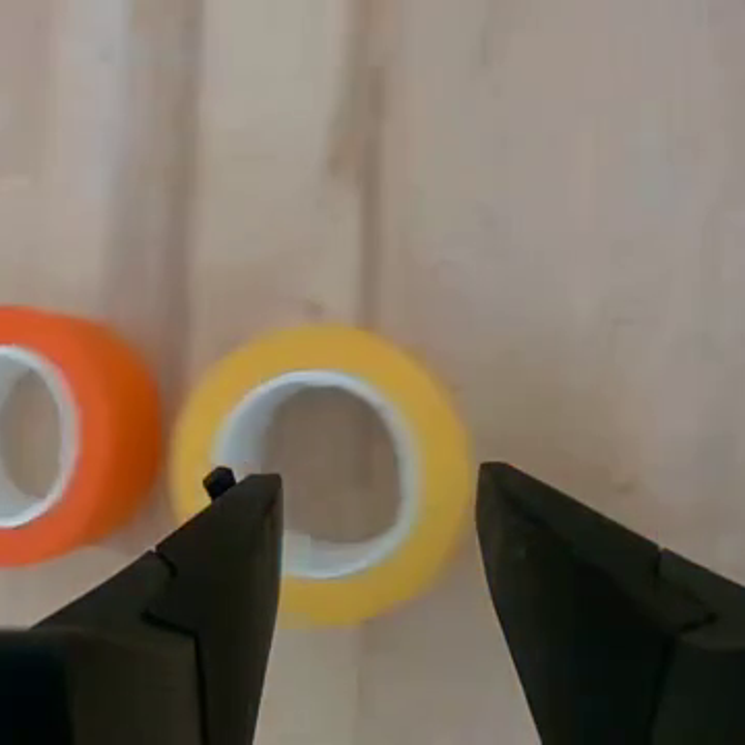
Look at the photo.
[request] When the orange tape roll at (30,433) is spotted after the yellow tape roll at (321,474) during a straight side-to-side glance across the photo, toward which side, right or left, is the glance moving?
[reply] left
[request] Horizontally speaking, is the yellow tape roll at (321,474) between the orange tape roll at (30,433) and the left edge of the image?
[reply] no
